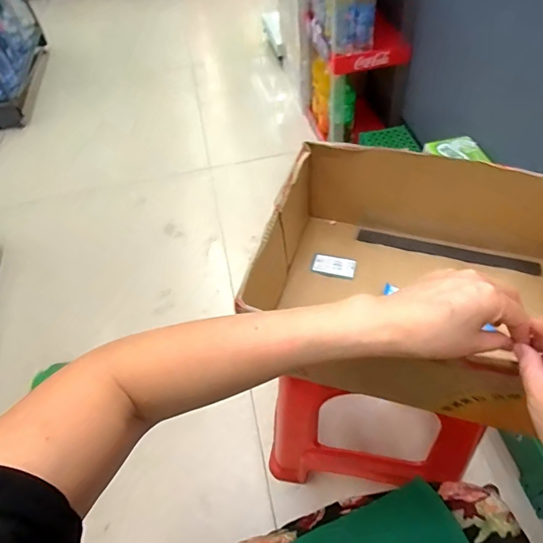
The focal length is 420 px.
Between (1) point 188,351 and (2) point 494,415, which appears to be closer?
(1) point 188,351

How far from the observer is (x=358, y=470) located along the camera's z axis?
735 mm

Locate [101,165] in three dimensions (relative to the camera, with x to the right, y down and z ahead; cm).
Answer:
(-72.6, -45.6, 188.5)

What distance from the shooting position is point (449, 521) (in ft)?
1.39

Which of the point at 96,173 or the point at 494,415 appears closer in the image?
the point at 494,415

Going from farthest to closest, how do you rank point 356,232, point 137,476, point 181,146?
1. point 181,146
2. point 137,476
3. point 356,232

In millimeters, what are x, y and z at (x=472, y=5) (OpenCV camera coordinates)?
(477, -629, 980)

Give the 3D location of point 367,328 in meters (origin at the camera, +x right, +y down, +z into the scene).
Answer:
(0.070, 0.042, 0.302)

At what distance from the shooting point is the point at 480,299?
0.982ft

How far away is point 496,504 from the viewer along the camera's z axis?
0.44 metres

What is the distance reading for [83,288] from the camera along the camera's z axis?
4.612 ft

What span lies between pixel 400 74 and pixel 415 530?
1317mm

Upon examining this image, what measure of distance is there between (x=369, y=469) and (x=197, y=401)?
20.66 inches

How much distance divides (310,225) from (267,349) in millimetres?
402

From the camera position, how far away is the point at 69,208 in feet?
4.94

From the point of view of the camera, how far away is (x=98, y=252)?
147.6cm

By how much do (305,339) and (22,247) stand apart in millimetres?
1393

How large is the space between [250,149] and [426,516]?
188.7 centimetres

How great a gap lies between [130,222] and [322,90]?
2.744 feet

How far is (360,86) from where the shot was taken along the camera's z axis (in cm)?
170.1

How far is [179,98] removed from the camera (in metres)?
1.98

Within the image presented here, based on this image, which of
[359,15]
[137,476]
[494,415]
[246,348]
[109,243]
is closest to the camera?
[246,348]

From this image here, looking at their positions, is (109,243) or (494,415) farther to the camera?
(109,243)
